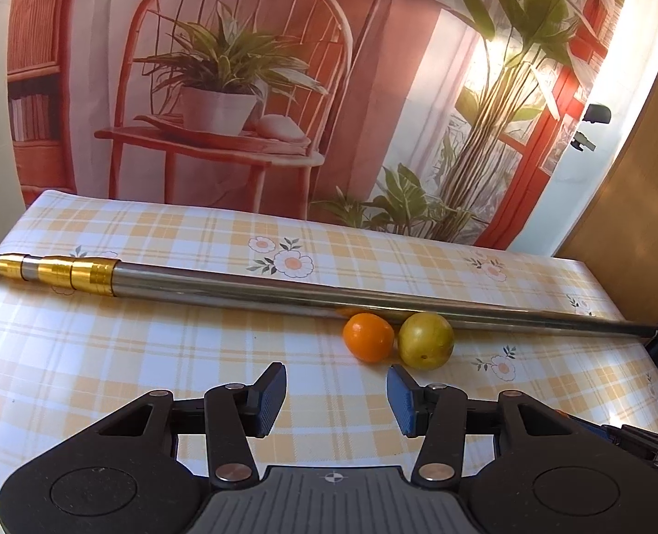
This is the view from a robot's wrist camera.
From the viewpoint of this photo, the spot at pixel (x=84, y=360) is 8 inches away.
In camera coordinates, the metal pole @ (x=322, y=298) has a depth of 11 inches.
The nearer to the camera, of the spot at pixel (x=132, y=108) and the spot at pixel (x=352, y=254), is the spot at pixel (x=352, y=254).
